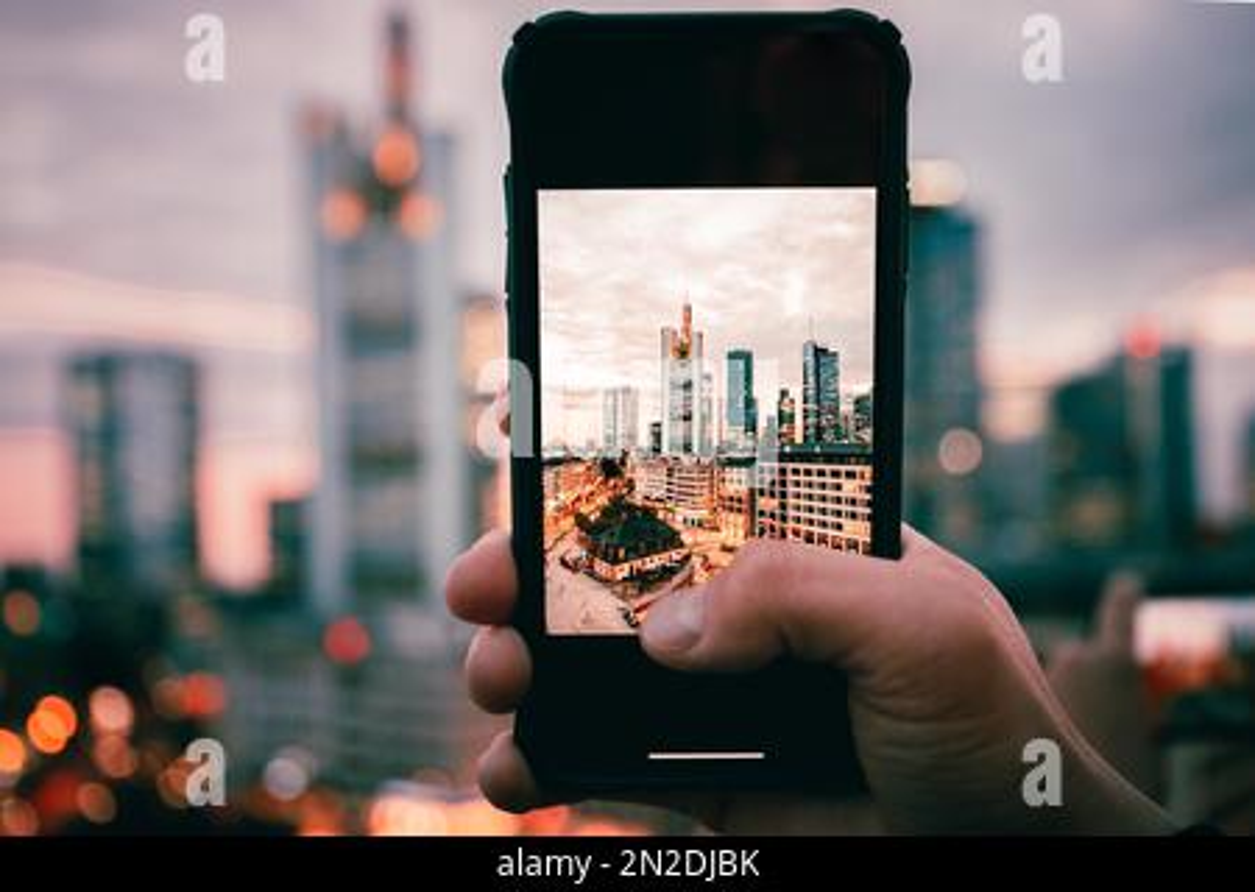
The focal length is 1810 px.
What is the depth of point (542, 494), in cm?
35.9
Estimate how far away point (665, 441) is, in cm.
34.7
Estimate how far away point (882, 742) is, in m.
0.372
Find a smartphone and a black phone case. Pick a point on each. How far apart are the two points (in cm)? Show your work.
Smartphone: at (695, 369), depth ≈ 34.5 cm
Black phone case: at (531, 397), depth ≈ 35.4 cm
Offset in the image plane ≈ 3.2 cm
Depth offset = 35.4 - 34.5 = 0.9 cm
Distance = sqrt(offset in the image plane^2 + depth offset^2) = sqrt(3.2^2 + 0.9^2) = 3.3 cm
